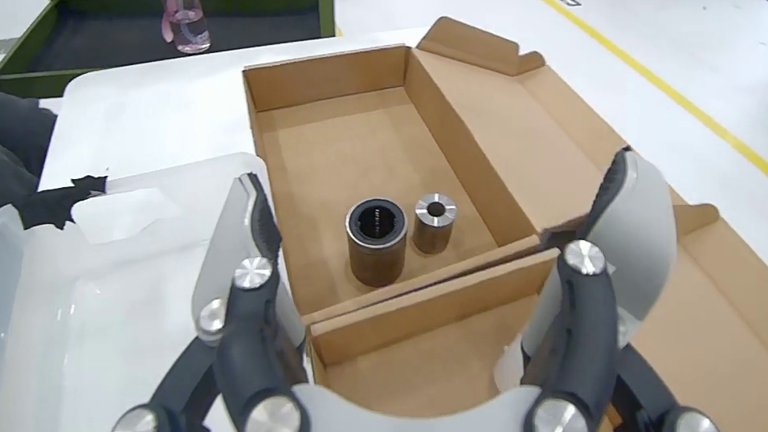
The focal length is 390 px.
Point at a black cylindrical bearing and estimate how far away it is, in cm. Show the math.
Pixel: (377, 224)
Edges: (348, 242), (406, 242)
Span in the image = 406 - 348 = 58 px
Real span ~ 4.7 cm
Depth = focal length * real span / span in the image = 390 * 4.7 / 58 = 31.6 cm
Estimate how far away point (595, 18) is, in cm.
226.9
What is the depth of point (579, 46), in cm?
200.3
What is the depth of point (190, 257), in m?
0.360
